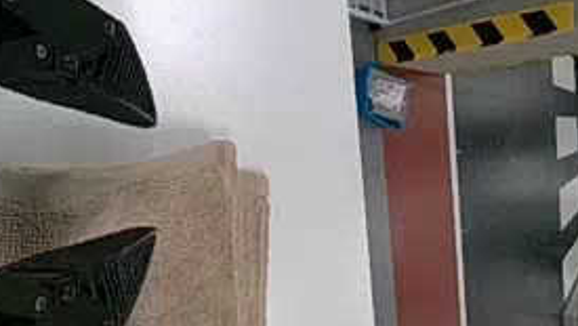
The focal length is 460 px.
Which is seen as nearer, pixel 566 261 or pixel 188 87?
pixel 188 87

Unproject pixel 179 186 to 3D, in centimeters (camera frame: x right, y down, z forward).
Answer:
(-6.2, 1.3, 26.1)

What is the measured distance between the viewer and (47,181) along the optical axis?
21.5 centimetres

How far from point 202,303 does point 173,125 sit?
0.107 m

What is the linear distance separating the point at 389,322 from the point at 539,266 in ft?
10.967

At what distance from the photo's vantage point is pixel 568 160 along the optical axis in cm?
629.8

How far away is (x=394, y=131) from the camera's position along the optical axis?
224.4cm

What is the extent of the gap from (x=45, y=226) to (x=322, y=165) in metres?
0.220

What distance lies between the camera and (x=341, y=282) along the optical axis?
395 mm

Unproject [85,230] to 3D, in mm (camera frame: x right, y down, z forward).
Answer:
(-99, 33, 226)

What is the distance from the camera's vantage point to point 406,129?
7.718ft

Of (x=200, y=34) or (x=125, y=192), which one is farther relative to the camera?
(x=200, y=34)

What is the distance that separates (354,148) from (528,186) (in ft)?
15.090

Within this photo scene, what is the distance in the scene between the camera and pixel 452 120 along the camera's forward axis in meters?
2.884

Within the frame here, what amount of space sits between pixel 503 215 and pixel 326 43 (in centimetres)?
376.2

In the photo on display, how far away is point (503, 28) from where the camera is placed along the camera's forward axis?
1727mm

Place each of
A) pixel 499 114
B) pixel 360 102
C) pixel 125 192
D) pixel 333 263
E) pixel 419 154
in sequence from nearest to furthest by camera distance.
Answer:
pixel 125 192 < pixel 333 263 < pixel 360 102 < pixel 419 154 < pixel 499 114

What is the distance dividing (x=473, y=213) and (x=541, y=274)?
2225mm

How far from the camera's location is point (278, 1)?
0.349 m

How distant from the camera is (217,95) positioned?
30.1 cm

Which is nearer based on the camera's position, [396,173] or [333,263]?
[333,263]

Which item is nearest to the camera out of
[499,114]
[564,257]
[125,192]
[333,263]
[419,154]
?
[125,192]

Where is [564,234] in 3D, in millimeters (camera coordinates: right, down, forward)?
(3667, 951, 5819)
